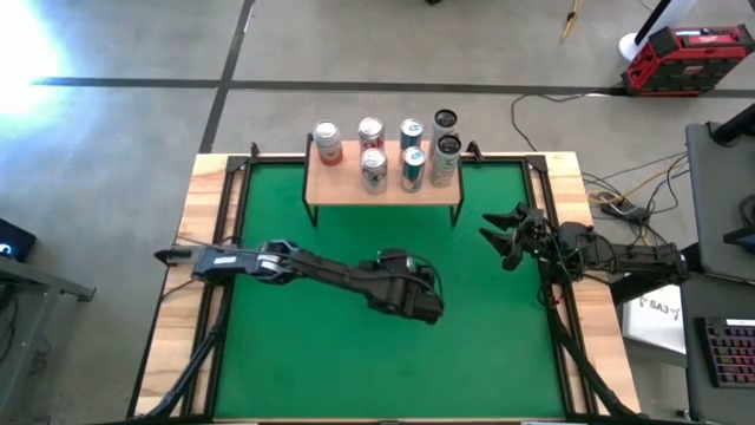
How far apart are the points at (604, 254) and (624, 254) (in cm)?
5.0
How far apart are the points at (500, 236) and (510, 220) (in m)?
0.07
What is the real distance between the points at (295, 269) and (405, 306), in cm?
22.7
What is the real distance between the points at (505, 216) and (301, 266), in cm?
49.9
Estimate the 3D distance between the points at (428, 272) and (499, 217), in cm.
21.8
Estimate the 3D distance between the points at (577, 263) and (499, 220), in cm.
19.9
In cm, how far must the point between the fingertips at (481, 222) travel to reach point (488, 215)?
2.8
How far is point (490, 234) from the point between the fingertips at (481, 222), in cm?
4.2
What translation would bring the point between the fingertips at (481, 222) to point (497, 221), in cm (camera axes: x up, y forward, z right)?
0.2, 1.6, 4.2
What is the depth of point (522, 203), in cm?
91.6
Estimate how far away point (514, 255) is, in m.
0.80
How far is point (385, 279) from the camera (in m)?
0.71
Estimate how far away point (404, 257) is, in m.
0.83
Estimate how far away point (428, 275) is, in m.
0.86
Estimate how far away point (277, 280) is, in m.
0.72
